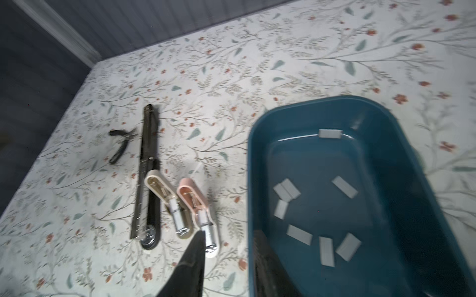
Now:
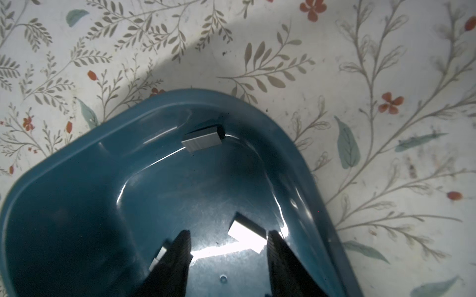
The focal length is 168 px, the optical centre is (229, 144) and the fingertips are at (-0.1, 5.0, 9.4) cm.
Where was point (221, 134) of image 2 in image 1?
[342, 131]
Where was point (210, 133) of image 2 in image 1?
[337, 129]
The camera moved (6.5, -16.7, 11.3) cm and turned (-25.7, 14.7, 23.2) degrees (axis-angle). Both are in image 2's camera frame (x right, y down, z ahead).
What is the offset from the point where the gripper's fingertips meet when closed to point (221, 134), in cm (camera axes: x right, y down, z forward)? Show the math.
Match in image 1: (342, 131)
Lens distortion: small
Corrected for the turn = (342, 131) rotated by (25.7, -14.7, -23.2) degrees = (273, 15)
Disparity in y = 15 - 134 = -119 px
Pixels from centre = 15 - 144 = -129 px
Depth = (focal length · move down - pixels from centre · move ahead) / disparity = (168 · (-16.7) - (-129) · 11.3) / (-119) = (-2805.6 - (-1457.7)) / (-119) = -1347.9 / (-119) = 11.3 cm
Right of the camera = (x - centre x) · depth / focal length = (221 - 229) · 11.3 / 168 = -0.5 cm
Down from the camera = (y - centre y) · depth / focal length = (134 - 144) · 11.3 / 168 = -0.7 cm
From the fingertips = (right, down, depth) - fingertips = (-0.5, -0.7, 11.3) - (-0.1, 5.0, 9.4) = (-0.4, -5.7, 1.9) cm
If I closed now, would that point be between the fingertips? no
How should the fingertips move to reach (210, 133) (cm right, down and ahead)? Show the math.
Match in image 1: (337, 129)
Lens distortion: small
Corrected for the turn = (337, 129) rotated by (25.7, -14.7, -23.2) degrees = (268, 14)
Disparity in y = 14 - 133 = -119 px
Pixels from centre = 14 - 144 = -130 px
Depth = (focal length · move down - pixels from centre · move ahead) / disparity = (168 · (-16.7) - (-130) · 11.3) / (-119) = (-2805.6 - (-1469)) / (-119) = -1336.6 / (-119) = 11.2 cm
Right of the camera = (x - centre x) · depth / focal length = (210 - 229) · 11.2 / 168 = -1.3 cm
Down from the camera = (y - centre y) · depth / focal length = (133 - 144) · 11.2 / 168 = -0.7 cm
From the fingertips = (right, down, depth) - fingertips = (-1.3, -0.7, 11.2) - (-0.1, 5.0, 9.4) = (-1.2, -5.7, 1.8) cm
If I closed now, would that point be between the fingertips? no
